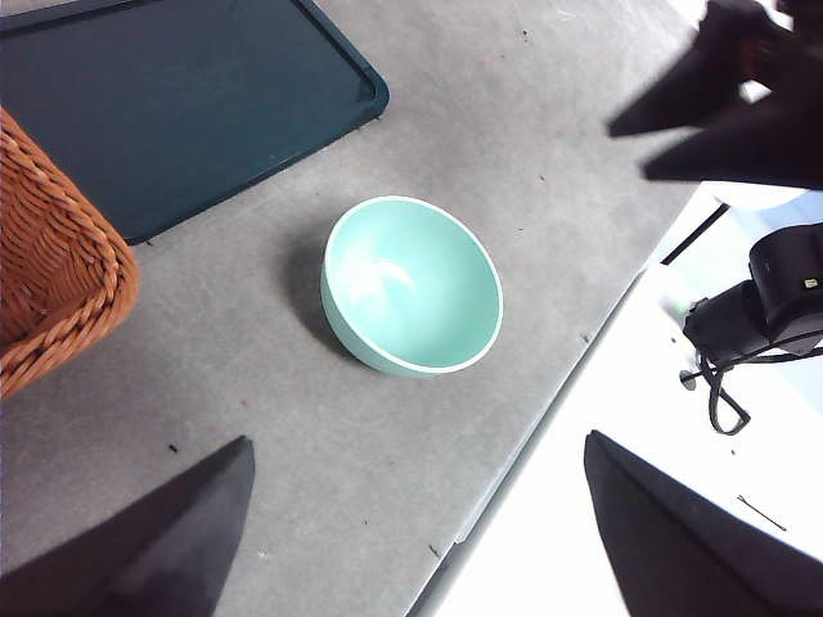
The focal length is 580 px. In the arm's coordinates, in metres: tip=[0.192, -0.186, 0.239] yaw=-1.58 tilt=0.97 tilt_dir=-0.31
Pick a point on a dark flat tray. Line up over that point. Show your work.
Dark flat tray: pixel (194, 90)
Going straight down, the gripper lands at: (252, 579)
Error right in the picture ≈ -0.088 m
Error up in the picture ≈ 0.298 m
Picture right, in the arm's axes = (cos(yaw), sin(yaw)) = (cos(-1.58), sin(-1.58)) = (-0.009, -1.000)
Picture up, in the arm's axes = (-sin(yaw), cos(yaw)) = (1.000, -0.009)
Move = error right * picture right + error up * picture up = -0.088 * (-0.009, -1.000) + 0.298 * (1.000, -0.009) = (0.299, 0.085) m
New position = tip + move = (0.192, -0.186) + (0.299, 0.085) = (0.491, -0.101) m
Distance to move = sqrt(0.299^2 + 0.085^2) = 0.311 m
Lined up already (within 0.02 m)? 0.311 >= 0.02, so no
